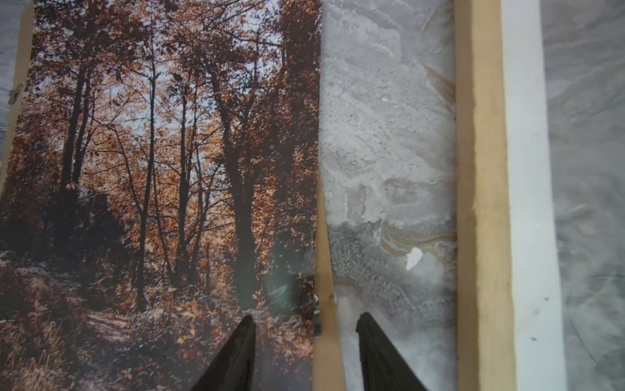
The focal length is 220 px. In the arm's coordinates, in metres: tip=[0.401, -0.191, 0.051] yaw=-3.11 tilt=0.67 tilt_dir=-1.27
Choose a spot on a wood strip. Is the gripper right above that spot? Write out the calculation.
Wood strip: at (487, 372)
Going straight down, the gripper lands at: (316, 305)
Error right in the picture: about 0.078 m
Error up in the picture: about -0.019 m
Picture right, in the arm's axes = (cos(yaw), sin(yaw)) = (cos(-3.11), sin(-3.11)) = (-1.000, -0.032)
Picture up, in the arm's axes = (-sin(yaw), cos(yaw)) = (0.032, -1.000)
Move = error right * picture right + error up * picture up = 0.078 * (-1.000, -0.032) + (-0.019) * (0.032, -1.000) = (-0.079, 0.017) m
New position = tip + move = (0.401, -0.191) + (-0.079, 0.017) = (0.322, -0.174) m
Distance to move = sqrt((-0.079)^2 + 0.017^2) = 0.081 m
Lined up (within 0.02 m)? 0.081 >= 0.02, so no
